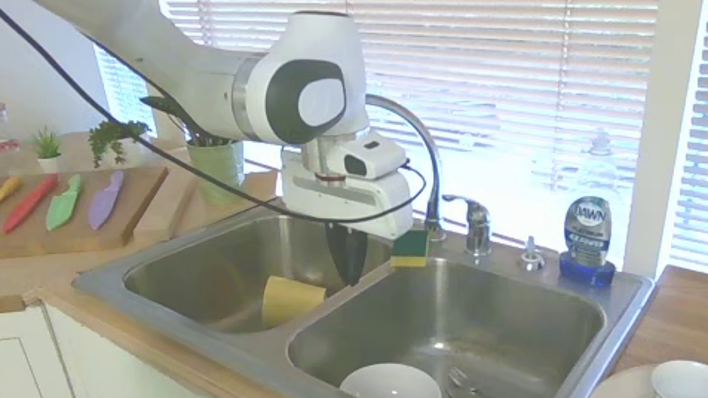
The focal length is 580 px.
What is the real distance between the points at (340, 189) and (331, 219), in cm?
4.9
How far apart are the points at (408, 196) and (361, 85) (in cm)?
13.8
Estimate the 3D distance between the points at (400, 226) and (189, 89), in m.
0.271
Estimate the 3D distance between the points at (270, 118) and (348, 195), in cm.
17.1
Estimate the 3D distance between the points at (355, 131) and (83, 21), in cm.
30.1
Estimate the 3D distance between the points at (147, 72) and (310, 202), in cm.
25.7
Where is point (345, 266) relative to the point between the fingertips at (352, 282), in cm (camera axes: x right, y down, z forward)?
-0.9, -2.3, -1.1
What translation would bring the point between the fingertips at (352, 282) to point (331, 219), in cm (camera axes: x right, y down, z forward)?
-2.1, -8.5, -5.5
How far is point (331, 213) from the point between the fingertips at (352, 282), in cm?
11.3
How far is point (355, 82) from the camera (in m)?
0.650
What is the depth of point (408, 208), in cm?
69.6
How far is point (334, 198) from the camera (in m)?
0.728
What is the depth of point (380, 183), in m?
0.665
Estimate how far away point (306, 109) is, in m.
0.580
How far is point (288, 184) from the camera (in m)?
0.775
